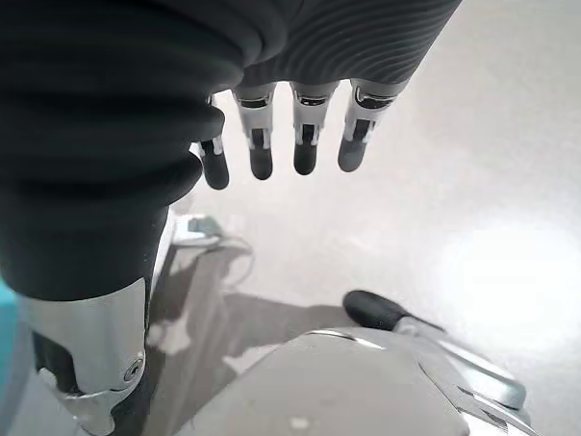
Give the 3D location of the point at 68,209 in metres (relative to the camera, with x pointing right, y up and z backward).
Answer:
(-0.037, 0.001, -0.048)

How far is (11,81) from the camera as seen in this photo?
0.123 ft

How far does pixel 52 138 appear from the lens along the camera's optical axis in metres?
0.04

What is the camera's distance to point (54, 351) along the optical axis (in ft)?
0.21

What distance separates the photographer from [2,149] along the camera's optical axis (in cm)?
4.1

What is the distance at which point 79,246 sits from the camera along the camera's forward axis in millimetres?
54

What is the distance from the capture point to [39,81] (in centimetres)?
3.8

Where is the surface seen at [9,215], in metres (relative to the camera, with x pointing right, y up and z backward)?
(-0.046, 0.000, -0.047)

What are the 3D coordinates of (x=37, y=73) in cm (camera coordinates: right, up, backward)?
(-3.3, 1.9, -3.8)

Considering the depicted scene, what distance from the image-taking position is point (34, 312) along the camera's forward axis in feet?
0.19

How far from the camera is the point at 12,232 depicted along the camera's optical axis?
4.9 centimetres

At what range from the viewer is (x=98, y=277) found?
0.06 m
